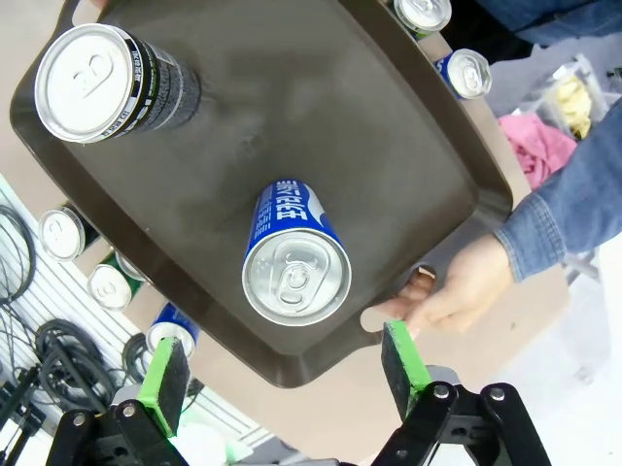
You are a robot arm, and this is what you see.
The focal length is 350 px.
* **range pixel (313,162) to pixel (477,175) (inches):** 6.0
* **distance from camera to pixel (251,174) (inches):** 11.4
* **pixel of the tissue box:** Can't see any tissue box
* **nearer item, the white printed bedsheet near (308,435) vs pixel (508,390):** White printed bedsheet not visible
